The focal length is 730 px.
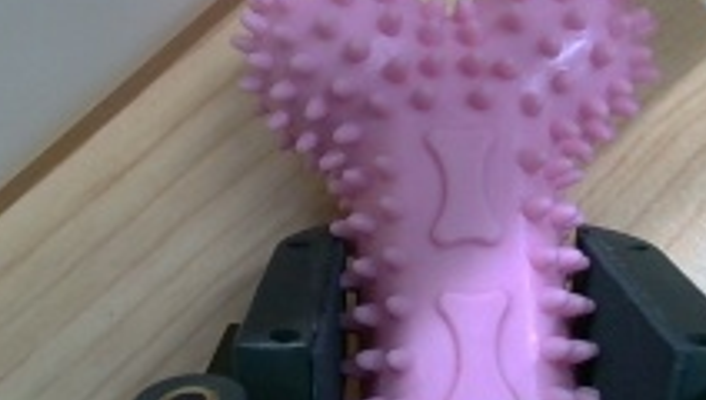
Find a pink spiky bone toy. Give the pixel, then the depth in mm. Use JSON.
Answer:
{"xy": [467, 328], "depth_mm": 72}

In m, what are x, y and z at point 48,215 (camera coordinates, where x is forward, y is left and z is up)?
(0.125, 0.051, -0.003)

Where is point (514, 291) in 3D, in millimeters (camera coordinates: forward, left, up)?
(74, -17, -10)

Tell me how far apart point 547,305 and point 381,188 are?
23 millimetres

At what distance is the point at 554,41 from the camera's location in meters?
0.087

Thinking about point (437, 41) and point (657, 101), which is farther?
point (657, 101)

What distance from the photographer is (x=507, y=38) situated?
0.088 meters

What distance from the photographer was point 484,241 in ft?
0.250

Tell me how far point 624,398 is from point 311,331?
35mm

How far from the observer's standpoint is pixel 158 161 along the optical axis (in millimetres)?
127

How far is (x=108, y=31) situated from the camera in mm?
108

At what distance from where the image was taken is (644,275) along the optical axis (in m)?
0.081

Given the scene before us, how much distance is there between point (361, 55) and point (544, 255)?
0.032 meters

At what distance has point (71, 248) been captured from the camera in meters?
0.123

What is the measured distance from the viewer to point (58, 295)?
0.397 ft

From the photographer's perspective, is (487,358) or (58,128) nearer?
(487,358)

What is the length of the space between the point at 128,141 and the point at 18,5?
3.8 cm
